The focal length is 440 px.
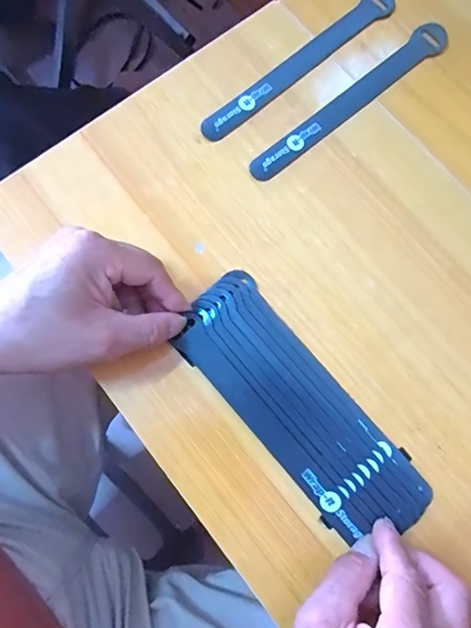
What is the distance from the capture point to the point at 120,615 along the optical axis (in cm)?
35.8

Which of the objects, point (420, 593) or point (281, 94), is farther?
point (281, 94)

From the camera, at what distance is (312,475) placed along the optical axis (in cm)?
28.7

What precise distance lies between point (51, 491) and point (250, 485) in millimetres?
202

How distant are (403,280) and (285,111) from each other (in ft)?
0.531

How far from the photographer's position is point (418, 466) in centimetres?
29.4

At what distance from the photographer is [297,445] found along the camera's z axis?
11.53 inches

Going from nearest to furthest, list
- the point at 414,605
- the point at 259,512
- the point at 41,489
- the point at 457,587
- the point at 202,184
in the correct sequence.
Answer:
the point at 414,605
the point at 457,587
the point at 259,512
the point at 202,184
the point at 41,489

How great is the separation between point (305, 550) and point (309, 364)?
117mm

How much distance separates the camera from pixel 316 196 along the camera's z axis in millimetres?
335

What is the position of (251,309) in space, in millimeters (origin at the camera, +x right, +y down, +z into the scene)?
(11, -3, 310)

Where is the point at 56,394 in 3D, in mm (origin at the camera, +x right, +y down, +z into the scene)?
(-146, 66, 361)

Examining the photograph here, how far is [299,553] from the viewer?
278 mm

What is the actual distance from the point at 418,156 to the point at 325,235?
9.8 centimetres

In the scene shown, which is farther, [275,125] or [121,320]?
[275,125]

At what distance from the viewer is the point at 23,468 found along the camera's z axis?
0.366 meters

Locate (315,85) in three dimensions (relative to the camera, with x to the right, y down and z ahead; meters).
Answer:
(0.065, -0.184, 0.357)

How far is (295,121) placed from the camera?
346 mm

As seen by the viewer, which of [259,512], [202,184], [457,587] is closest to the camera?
[457,587]

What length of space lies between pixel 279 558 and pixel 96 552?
19.1 cm

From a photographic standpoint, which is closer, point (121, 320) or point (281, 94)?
point (121, 320)

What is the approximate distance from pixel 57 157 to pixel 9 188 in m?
0.043

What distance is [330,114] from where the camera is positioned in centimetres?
35.0
